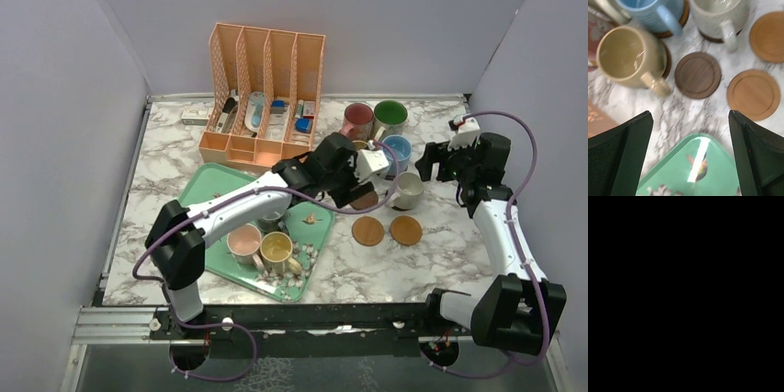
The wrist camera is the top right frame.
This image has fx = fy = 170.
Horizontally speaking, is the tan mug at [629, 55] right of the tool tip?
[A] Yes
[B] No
[B] No
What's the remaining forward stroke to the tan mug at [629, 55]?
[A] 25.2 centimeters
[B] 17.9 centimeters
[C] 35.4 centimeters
[B] 17.9 centimeters
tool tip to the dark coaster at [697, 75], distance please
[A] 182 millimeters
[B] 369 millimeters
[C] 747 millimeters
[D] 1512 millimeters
[A] 182 millimeters
